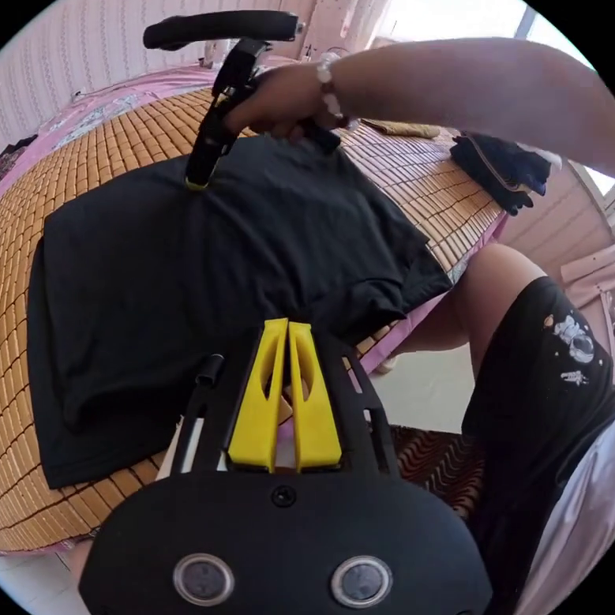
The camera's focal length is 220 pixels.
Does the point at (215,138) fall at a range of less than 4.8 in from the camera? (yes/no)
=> no
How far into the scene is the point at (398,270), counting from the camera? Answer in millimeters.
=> approx. 222 mm
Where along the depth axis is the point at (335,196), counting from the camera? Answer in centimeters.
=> approx. 24.8 cm
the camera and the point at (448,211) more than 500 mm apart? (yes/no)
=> no
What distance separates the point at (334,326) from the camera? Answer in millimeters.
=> approx. 184 mm
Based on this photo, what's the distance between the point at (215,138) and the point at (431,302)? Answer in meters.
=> approx. 0.292 m
